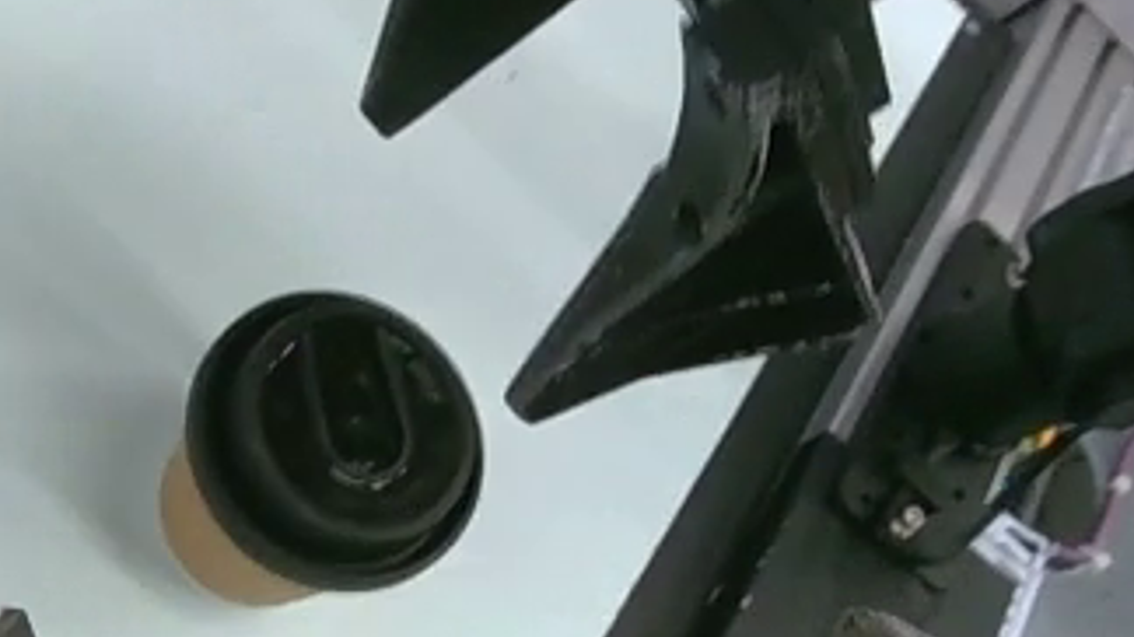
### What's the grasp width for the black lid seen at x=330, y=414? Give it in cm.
8.4cm

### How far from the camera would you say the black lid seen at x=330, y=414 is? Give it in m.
0.379m

